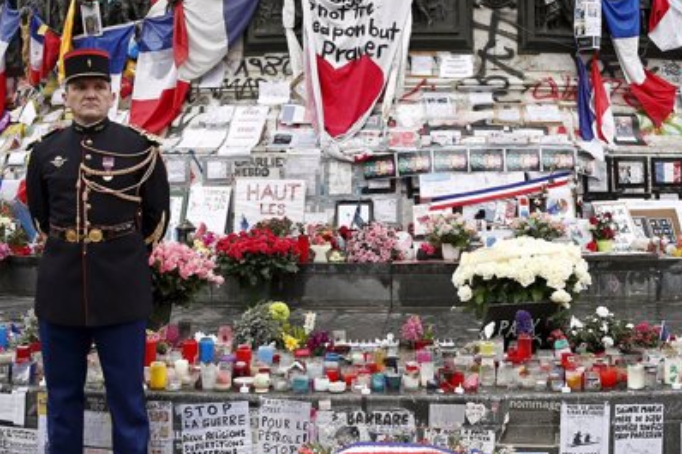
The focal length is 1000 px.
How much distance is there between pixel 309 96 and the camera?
13670 mm

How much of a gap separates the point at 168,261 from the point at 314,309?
3.77 m

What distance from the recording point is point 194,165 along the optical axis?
44.2ft

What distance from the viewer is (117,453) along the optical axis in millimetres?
5596

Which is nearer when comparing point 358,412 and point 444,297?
point 358,412

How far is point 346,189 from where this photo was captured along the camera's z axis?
13.1 meters

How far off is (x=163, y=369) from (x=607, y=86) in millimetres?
9801

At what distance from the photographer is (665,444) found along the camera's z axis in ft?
18.3

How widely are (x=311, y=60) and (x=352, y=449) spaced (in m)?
9.10

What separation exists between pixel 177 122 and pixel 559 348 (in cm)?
916

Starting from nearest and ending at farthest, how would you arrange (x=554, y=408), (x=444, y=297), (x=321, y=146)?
1. (x=554, y=408)
2. (x=444, y=297)
3. (x=321, y=146)

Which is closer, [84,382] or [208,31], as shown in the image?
[84,382]

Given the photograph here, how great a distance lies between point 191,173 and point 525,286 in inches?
299

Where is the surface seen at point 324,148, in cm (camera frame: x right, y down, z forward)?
(-21, -104, 1313)

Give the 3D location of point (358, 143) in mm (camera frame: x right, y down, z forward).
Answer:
(239, -1106, 13117)

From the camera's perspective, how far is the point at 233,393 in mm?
5908

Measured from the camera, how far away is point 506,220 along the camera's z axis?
1228 cm

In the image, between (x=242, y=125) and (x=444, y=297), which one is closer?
(x=444, y=297)

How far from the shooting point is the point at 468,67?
13724 millimetres

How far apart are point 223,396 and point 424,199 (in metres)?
7.14

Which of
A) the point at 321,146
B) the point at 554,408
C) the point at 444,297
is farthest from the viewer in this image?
the point at 321,146

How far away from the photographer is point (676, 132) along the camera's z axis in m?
13.9

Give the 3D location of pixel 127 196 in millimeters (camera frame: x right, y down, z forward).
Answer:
(-1208, -178, 5792)
